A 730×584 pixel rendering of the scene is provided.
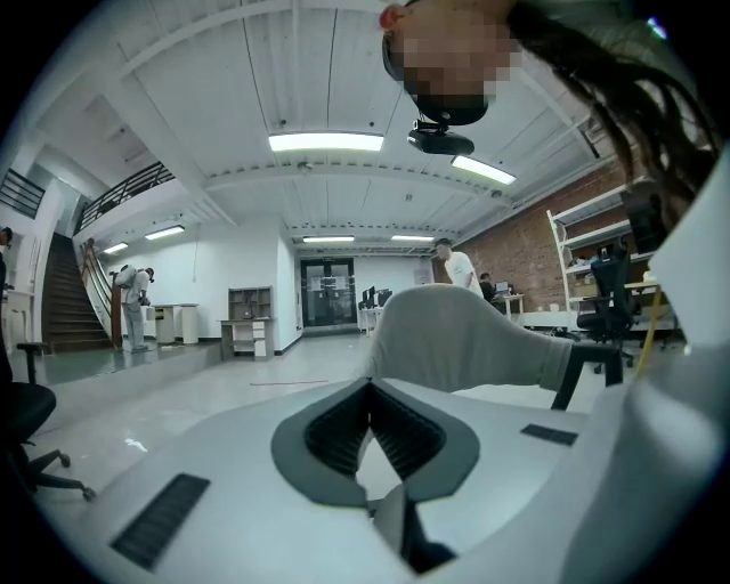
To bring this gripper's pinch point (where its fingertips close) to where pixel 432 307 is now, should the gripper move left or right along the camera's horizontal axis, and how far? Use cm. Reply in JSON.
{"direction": "right", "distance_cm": 15.3}

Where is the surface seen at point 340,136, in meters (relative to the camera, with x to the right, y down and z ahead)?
(-0.252, -1.609, 1.378)

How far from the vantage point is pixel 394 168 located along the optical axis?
235.4cm

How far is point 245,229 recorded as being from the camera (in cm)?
307.7

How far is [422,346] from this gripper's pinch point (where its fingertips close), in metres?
0.281

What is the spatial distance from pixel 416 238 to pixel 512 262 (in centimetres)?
248.2

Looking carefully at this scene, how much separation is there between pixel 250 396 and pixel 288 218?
353.0 cm

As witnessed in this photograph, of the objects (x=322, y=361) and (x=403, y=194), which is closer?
(x=322, y=361)

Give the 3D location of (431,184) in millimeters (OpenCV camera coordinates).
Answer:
(1106, -1829, 2475)

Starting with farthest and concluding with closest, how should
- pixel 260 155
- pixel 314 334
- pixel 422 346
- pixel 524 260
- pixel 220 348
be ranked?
pixel 314 334
pixel 524 260
pixel 220 348
pixel 260 155
pixel 422 346

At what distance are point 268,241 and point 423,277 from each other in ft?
14.011

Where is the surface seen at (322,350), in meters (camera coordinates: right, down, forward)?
(-0.857, 1.139, 3.276)

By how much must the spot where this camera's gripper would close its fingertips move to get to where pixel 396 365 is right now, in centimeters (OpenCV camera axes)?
(5.3, 8.8, 21.1)

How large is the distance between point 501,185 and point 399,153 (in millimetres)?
2250

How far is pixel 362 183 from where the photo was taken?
8.891ft

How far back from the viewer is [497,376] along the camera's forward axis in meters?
0.322

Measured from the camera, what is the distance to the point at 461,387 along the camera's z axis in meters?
0.338

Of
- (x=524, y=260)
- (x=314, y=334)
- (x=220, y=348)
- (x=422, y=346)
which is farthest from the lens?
(x=314, y=334)

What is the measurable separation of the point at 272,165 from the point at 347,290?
3.435 metres

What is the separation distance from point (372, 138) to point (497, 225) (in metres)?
3.767

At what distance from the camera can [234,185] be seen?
6.444ft

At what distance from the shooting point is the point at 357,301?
4.725 metres

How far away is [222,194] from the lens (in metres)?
2.281

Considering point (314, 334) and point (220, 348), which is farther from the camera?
point (314, 334)

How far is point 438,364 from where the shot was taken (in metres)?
0.351

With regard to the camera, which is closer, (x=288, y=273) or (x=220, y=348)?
(x=220, y=348)

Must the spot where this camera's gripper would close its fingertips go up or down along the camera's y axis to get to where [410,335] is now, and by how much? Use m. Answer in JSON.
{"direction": "down", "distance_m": 0.038}
